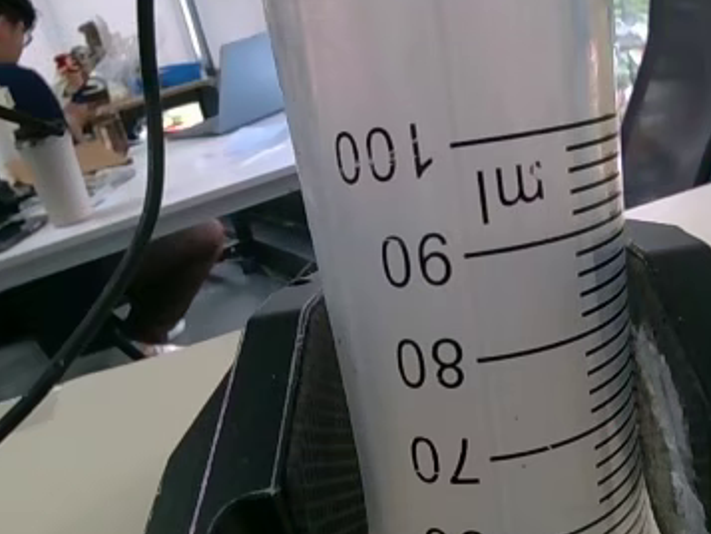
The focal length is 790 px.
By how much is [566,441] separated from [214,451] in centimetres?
3.3

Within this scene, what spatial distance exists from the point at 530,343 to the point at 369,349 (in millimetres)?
15

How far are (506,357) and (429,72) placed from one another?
0.026 m

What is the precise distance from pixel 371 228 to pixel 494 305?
13 millimetres

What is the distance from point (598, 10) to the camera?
0.227 feet

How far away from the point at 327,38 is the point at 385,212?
1.6 centimetres

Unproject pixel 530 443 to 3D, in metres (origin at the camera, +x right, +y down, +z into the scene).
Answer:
(0.017, 0.017, 0.074)

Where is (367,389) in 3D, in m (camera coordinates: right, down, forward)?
(0.001, 0.012, 0.076)

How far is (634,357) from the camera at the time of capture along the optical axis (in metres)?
0.079

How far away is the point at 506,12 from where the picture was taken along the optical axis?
0.213ft

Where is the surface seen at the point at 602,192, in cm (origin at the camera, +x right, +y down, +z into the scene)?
(2.3, -0.7, 7.1)

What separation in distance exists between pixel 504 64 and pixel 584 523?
0.045 meters

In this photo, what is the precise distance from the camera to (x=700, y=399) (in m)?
0.060

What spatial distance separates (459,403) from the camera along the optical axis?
0.073 m

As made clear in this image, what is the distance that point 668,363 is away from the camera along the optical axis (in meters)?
0.068

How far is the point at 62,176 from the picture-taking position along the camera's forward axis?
4.383 ft

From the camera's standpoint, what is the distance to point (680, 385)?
6.5cm

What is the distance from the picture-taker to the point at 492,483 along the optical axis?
7.5cm
